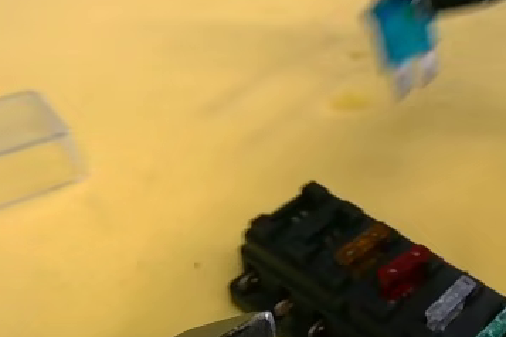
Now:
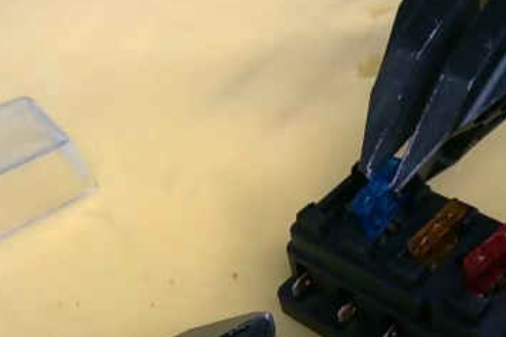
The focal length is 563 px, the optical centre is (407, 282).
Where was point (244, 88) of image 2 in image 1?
[227, 105]
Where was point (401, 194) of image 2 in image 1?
[338, 213]
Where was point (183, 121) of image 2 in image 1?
[169, 128]
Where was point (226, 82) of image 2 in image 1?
[212, 98]
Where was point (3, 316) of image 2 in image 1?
out of view
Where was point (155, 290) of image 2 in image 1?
[126, 270]
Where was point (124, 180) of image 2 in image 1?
[110, 173]
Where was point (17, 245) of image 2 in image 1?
[8, 218]
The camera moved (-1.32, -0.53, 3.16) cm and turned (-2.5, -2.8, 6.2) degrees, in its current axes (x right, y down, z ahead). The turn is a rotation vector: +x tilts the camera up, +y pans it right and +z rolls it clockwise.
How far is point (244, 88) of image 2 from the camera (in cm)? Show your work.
Match in image 1: (227, 105)
Lens distortion: small
Without the rotation = (227, 105) rotated by (2.5, 2.8, -6.2) degrees = (235, 100)
Parallax in y = 100 − 88 = 12 px
Pixels from centre = 100 − 282 = -182 px
Depth = (focal length × move down − pixels from centre × move ahead) / parallax = (563 × (-0.53) − (-182) × 3.16) / 12 = (-298.39 − (-575.12)) / 12 = 276.73 / 12 = 23.1 cm
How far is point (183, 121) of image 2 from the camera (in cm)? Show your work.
Match in image 1: (169, 128)
Lens distortion: small
Without the rotation = (169, 128) rotated by (2.5, 2.8, -6.2) degrees = (182, 130)
Parallax in y = 130 − 121 = 9 px, too small to triangulate
Estimated depth ≈ 21.7 cm
